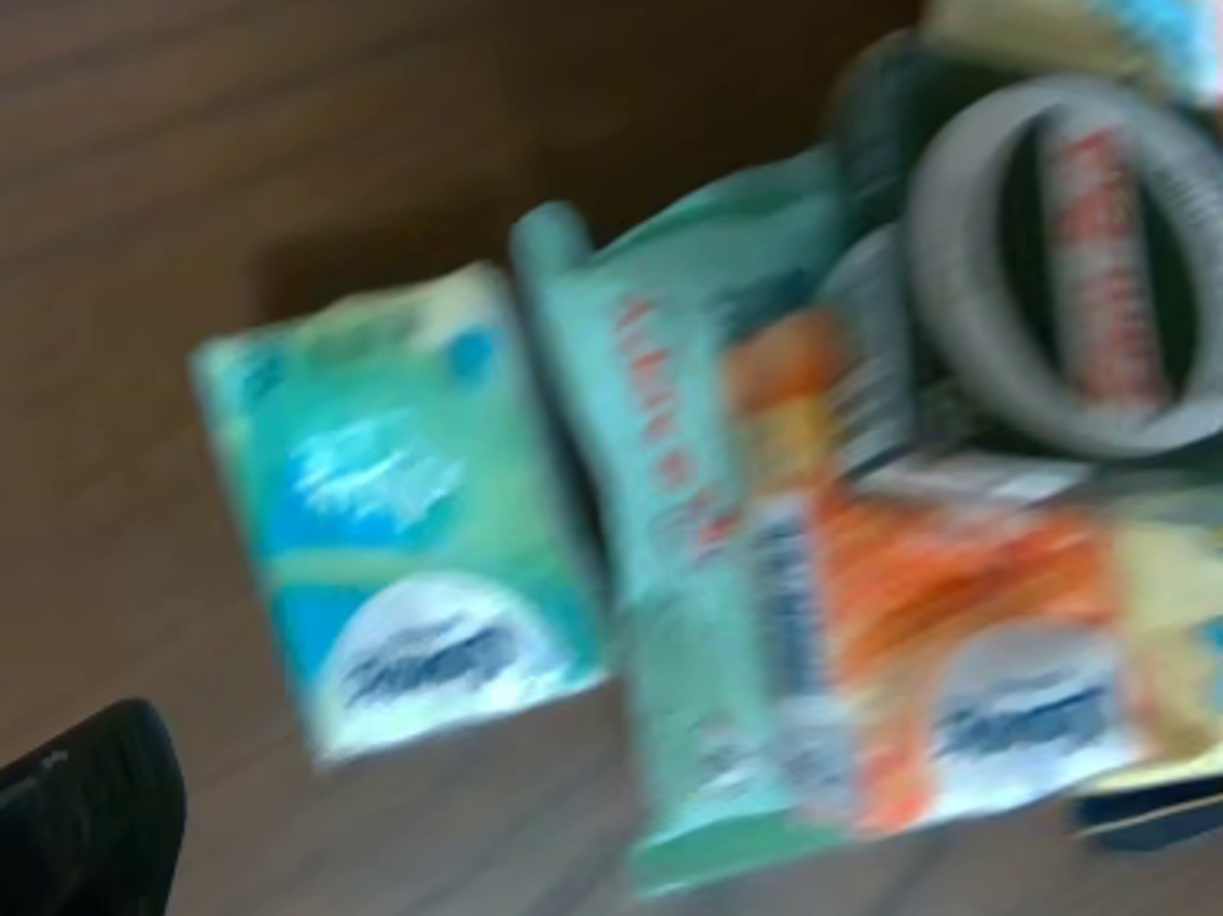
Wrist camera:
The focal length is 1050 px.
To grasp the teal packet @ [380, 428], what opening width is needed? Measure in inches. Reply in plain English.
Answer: The width of the teal packet @ [380, 428] is 2.1 inches.
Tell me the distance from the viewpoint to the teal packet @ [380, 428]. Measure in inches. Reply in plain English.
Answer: Seen from the camera, the teal packet @ [380, 428] lies at a depth of 6.9 inches.
